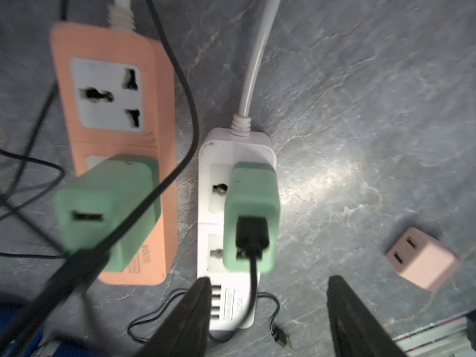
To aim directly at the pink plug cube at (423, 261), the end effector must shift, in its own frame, down.
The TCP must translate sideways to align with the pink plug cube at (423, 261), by 14 centimetres right.
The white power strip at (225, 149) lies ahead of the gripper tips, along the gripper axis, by 6 centimetres.
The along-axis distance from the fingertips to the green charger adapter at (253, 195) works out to 2 centimetres.
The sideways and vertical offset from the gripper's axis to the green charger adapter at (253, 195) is 1 centimetre left and 3 centimetres up.
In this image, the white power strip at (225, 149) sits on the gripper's left.
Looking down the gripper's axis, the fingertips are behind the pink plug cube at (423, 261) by 7 centimetres.
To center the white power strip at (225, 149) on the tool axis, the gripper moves 2 centimetres left and 4 centimetres up.
